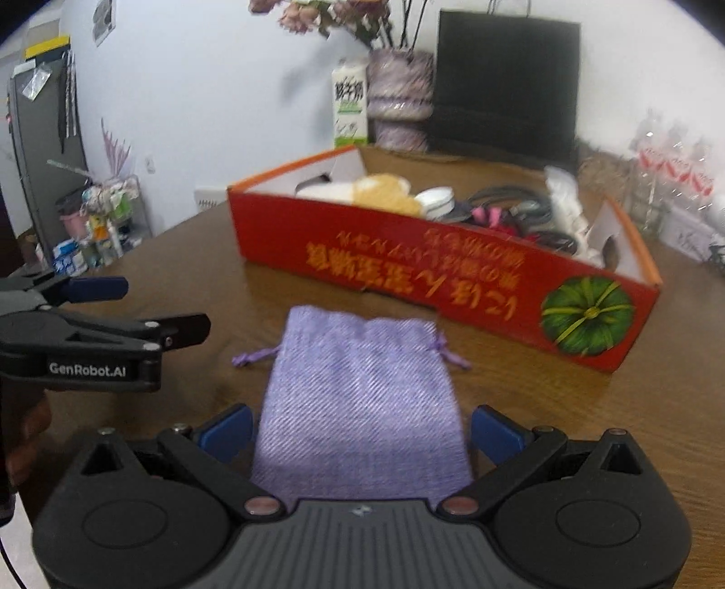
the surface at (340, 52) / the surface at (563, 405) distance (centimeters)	83
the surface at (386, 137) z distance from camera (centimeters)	58
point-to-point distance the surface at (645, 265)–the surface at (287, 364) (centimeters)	23
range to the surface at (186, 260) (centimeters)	32
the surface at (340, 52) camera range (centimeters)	60
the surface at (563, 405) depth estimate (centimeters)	17
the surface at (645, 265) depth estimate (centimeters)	16
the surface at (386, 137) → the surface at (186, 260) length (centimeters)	46
